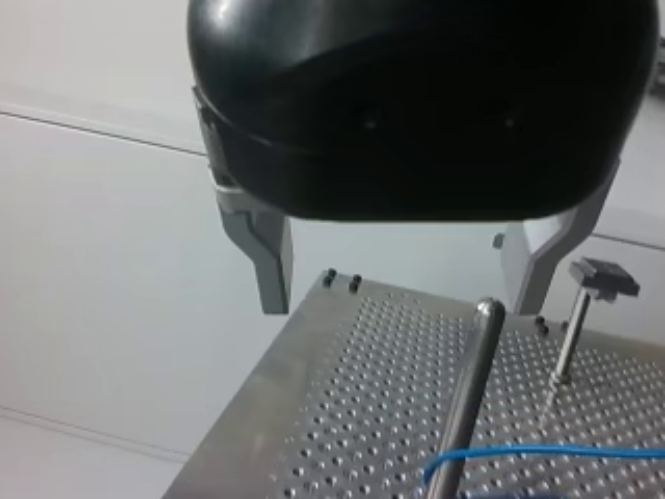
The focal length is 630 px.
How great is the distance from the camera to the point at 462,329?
0.638m

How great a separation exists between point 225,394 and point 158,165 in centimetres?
50.4

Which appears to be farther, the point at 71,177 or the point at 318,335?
the point at 71,177

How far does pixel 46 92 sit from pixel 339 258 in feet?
2.296

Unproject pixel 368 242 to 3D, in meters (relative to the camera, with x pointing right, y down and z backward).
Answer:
(0.068, -0.014, -1.179)

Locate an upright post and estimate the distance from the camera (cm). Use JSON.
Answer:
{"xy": [468, 402], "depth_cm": 23.5}

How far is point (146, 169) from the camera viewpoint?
1.249m

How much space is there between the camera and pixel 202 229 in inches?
49.80

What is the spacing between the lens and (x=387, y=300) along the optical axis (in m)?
0.681

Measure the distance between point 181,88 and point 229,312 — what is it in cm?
45.8

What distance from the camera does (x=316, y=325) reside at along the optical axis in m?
0.583

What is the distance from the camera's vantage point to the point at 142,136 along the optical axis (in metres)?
1.237

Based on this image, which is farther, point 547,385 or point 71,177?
point 71,177

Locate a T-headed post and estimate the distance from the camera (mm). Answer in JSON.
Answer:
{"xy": [584, 306], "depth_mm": 546}

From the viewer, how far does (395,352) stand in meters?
0.556

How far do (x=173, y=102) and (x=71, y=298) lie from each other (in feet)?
1.538

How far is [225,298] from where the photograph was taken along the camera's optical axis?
1.299 m

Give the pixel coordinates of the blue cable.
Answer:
(622, 454)

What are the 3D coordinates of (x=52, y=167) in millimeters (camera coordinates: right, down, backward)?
(-553, -162, -1282)

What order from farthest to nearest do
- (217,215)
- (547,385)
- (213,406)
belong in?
1. (213,406)
2. (217,215)
3. (547,385)
